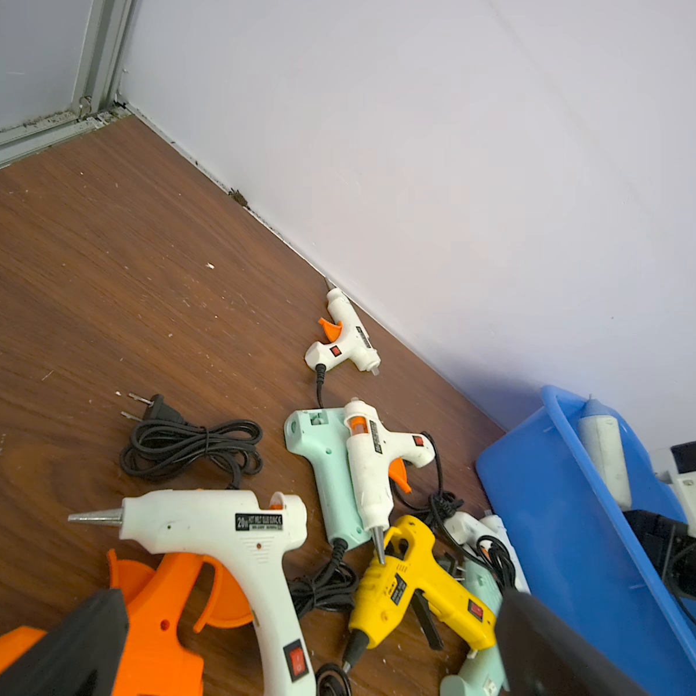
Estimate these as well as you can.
(1) With +z pointing forward from the camera, does the orange trigger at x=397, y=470 have the greater z coordinate compared with the white glue gun at x=211, y=523?
[A] no [B] yes
Solution: B
(2) To stop the white glue gun at x=211, y=523 from being pushed sideways into the orange trigger, which side of the white glue gun at x=211, y=523 should a stopper go on, left or right, as the camera sees it?
[A] left [B] right
Solution: B
(3) Scanning the camera image from right to left, does the orange trigger show up later than the gripper?
[A] yes [B] no
Solution: B
(4) Where, left or right, would the white glue gun at x=211, y=523 be in a left-right mirrored copy of the picture?
[A] right [B] left
Solution: A
(5) Could a small leftward step, from the camera's view, help line the gripper up with the yellow glue gun at x=409, y=581?
[A] no [B] yes
Solution: A
(6) Would a camera move just long enough to touch the white glue gun at x=211, y=523 be too short to touch the orange trigger?
[A] yes [B] no
Solution: A
